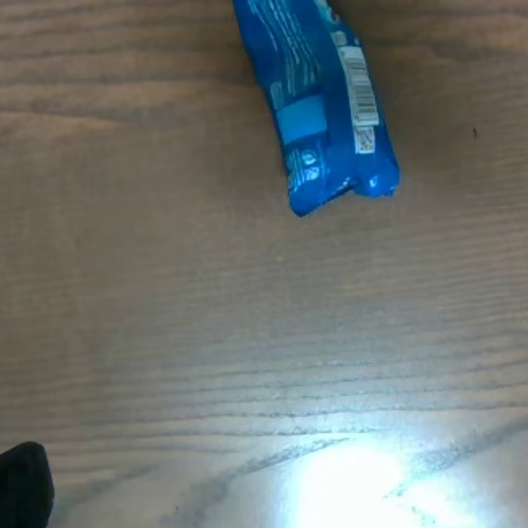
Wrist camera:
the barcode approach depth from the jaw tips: 7.2 inches
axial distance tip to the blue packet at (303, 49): 7.3 inches
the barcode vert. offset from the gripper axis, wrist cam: 2.4 inches up
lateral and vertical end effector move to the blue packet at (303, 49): 0.2 inches right, then 2.6 inches up
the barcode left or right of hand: right
